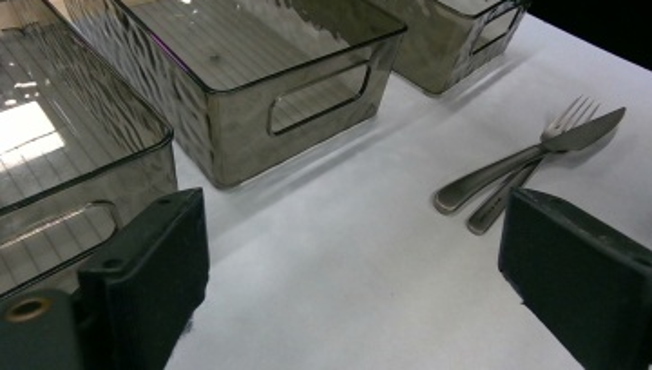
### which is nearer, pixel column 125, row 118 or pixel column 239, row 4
Pixel column 125, row 118

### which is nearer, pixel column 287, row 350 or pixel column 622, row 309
Pixel column 622, row 309

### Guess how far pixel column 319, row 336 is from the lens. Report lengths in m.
0.195 m

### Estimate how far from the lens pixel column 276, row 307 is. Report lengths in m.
0.202 m

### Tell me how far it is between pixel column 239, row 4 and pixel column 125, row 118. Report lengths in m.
0.244 m

